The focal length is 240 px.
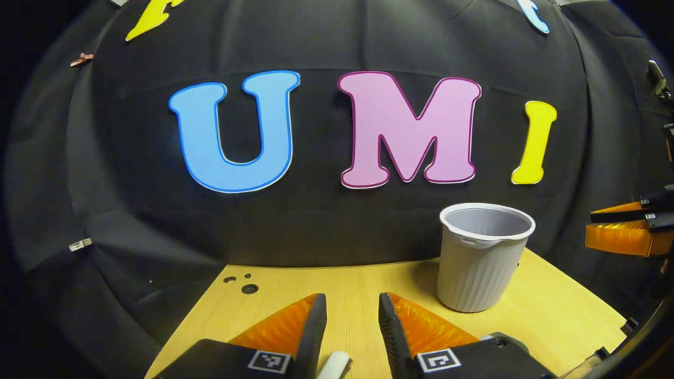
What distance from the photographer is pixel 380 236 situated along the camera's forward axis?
1.537ft

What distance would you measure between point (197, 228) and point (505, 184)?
694 millimetres

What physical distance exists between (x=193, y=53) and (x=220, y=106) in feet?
0.475

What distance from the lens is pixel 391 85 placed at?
1.127 ft

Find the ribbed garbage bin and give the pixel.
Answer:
(483,256)

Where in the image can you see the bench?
[566,320]

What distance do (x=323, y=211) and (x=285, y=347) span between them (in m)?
0.371

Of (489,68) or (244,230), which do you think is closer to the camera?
(489,68)

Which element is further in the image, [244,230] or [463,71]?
[244,230]

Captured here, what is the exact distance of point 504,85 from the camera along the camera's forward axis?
32.4 centimetres

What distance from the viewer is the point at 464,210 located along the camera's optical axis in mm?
397

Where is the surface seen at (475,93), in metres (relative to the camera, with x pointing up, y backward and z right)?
(0.204, -0.344, 0.253)

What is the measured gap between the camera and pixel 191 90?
33.1 centimetres

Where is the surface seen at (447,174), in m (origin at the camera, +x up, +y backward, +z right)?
(0.032, -0.405, 0.209)

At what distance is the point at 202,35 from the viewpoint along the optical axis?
29.0 cm

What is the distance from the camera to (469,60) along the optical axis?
1.060ft

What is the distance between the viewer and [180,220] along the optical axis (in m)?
0.446

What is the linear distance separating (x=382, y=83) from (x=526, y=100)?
1.058 ft
